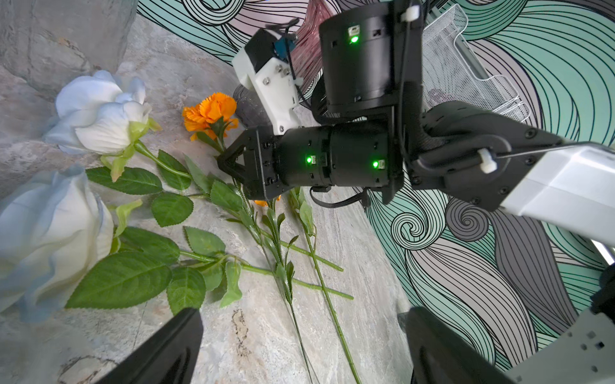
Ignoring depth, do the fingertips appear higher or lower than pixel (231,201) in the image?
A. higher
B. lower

B. lower

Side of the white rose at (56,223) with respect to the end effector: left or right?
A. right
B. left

B. left

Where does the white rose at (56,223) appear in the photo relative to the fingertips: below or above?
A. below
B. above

B. above

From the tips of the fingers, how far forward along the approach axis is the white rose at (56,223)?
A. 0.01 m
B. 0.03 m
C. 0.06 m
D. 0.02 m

B. 0.03 m

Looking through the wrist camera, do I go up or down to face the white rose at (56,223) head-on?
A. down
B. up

B. up

